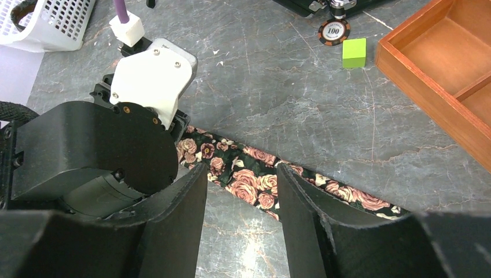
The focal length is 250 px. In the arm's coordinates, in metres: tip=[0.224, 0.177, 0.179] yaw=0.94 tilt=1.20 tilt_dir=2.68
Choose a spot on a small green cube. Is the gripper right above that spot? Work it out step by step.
Small green cube: at (353, 46)
Going straight down, the gripper lands at: (298, 189)
Offset right in the picture ≈ 0.078 m
Offset up in the picture ≈ 0.160 m
Picture right, in the arm's axes = (cos(yaw), sin(yaw)) = (cos(0.94), sin(0.94)) = (0.590, 0.808)
Picture up, in the arm's axes = (-sin(yaw), cos(yaw)) = (-0.808, 0.590)
Move = offset right * picture right + offset up * picture up = 0.078 * (0.590, 0.808) + 0.160 * (-0.808, 0.590) = (-0.083, 0.157) m
Goal = tip + move = (0.224, 0.177) + (-0.083, 0.157) = (0.141, 0.334) m
Length of the move = sqrt((-0.083)^2 + 0.157^2) = 0.178 m
Lined up (within 0.02 m)? 0.178 >= 0.02, so no
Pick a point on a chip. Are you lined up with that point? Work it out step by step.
Chip: at (334, 29)
Going straight down, the gripper lands at: (298, 189)
Offset right in the picture ≈ 0.060 m
Offset up in the picture ≈ 0.204 m
Picture right, in the arm's axes = (cos(yaw), sin(yaw)) = (cos(0.94), sin(0.94)) = (0.590, 0.808)
Picture up, in the arm's axes = (-sin(yaw), cos(yaw)) = (-0.808, 0.590)
Move = offset right * picture right + offset up * picture up = 0.060 * (0.590, 0.808) + 0.204 * (-0.808, 0.590) = (-0.129, 0.169) m
Goal = tip + move = (0.224, 0.177) + (-0.129, 0.169) = (0.095, 0.346) m
Length of the move = sqrt((-0.129)^2 + 0.169^2) = 0.213 m
Lined up (within 0.02 m)? 0.213 >= 0.02, so no
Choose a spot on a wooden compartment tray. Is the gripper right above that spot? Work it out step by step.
Wooden compartment tray: at (433, 53)
Going straight down, the gripper lands at: (298, 189)
Offset right in the picture ≈ 0.159 m
Offset up in the picture ≈ 0.142 m
Picture right, in the arm's axes = (cos(yaw), sin(yaw)) = (cos(0.94), sin(0.94)) = (0.590, 0.808)
Picture up, in the arm's axes = (-sin(yaw), cos(yaw)) = (-0.808, 0.590)
Move = offset right * picture right + offset up * picture up = 0.159 * (0.590, 0.808) + 0.142 * (-0.808, 0.590) = (-0.021, 0.212) m
Goal = tip + move = (0.224, 0.177) + (-0.021, 0.212) = (0.203, 0.389) m
Length of the move = sqrt((-0.021)^2 + 0.212^2) = 0.213 m
Lined up (within 0.02 m)? 0.213 >= 0.02, so no
